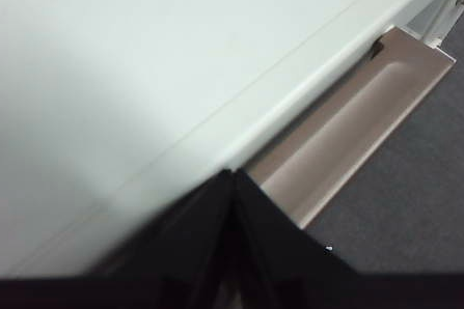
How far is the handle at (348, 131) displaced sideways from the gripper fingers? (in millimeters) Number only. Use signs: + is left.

-37

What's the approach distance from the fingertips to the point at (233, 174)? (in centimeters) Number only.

0.5

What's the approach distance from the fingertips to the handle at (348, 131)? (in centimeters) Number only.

3.6

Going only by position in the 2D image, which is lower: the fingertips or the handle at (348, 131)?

the fingertips

